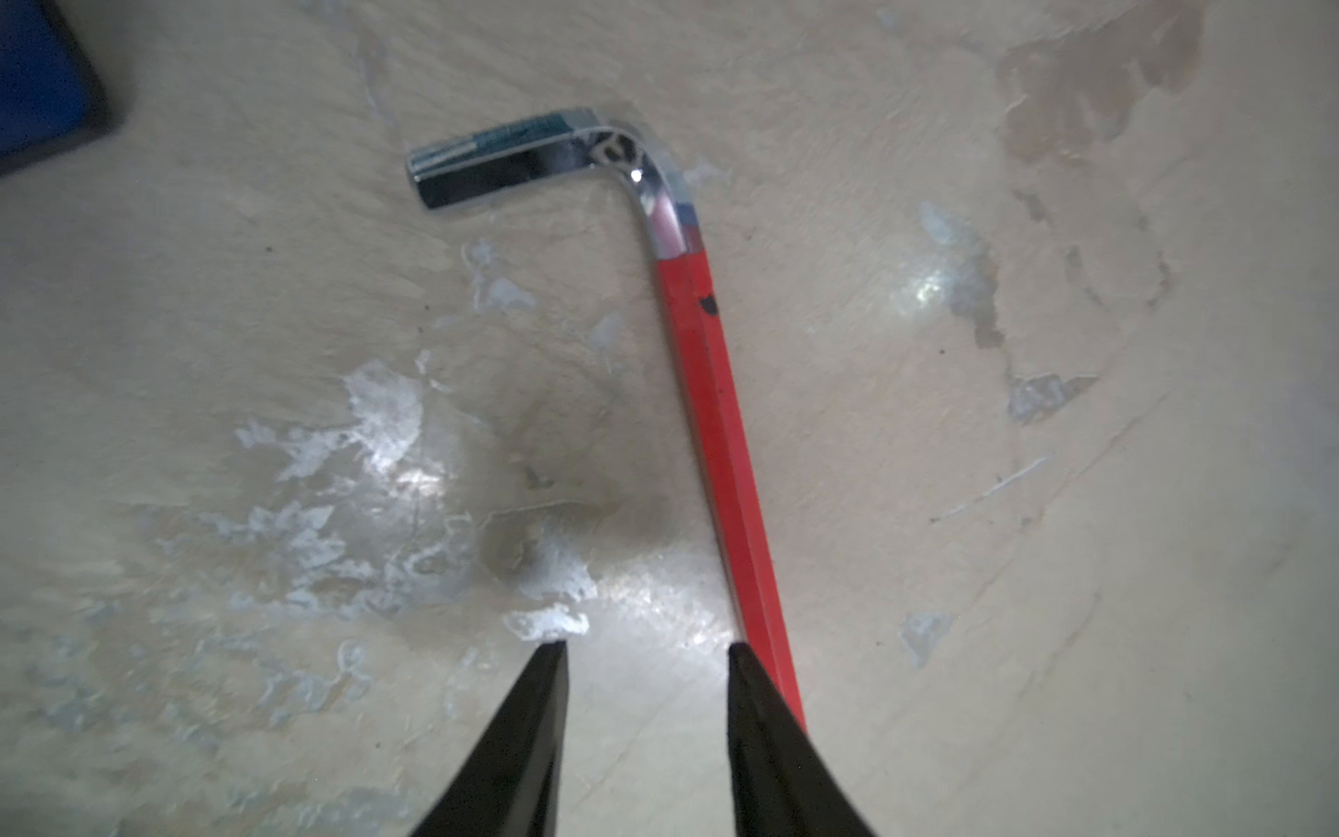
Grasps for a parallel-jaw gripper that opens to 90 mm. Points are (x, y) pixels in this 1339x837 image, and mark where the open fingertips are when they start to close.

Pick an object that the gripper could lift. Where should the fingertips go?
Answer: [[641, 467], [778, 353]]

